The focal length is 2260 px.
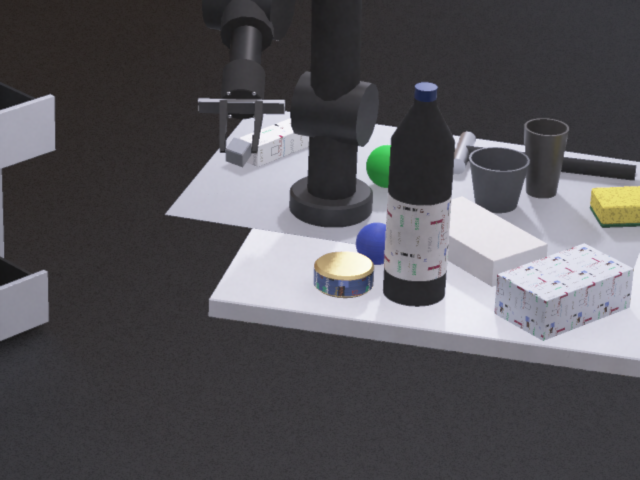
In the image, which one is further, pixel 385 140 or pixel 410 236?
pixel 385 140

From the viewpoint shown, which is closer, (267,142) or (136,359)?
(267,142)

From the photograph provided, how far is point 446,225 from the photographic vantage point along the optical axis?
3.107 m

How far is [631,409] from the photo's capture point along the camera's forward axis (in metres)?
4.556

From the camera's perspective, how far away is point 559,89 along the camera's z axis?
607.9 centimetres

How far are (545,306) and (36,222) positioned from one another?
94.48 inches

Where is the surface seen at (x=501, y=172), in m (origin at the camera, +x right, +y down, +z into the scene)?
(0.271, -0.101, 3.374)

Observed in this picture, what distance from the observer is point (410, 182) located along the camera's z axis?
3.058m

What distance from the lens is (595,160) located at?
139.61 inches

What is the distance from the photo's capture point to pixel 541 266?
3.126m

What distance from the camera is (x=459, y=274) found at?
3.232 meters

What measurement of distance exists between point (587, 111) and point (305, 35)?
2.922 ft

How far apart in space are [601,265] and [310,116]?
0.486 meters

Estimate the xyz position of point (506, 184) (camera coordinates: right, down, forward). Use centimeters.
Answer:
(27.9, -8.3, 338.9)

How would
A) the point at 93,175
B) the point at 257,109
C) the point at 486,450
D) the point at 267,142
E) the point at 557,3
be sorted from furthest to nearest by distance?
the point at 557,3 > the point at 93,175 > the point at 486,450 > the point at 267,142 > the point at 257,109

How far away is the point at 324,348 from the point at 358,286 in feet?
5.257

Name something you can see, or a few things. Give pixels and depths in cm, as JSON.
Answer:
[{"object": "can", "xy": [343, 274], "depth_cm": 314.2}, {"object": "cup", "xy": [498, 177], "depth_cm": 338.0}]

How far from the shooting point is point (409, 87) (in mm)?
6055
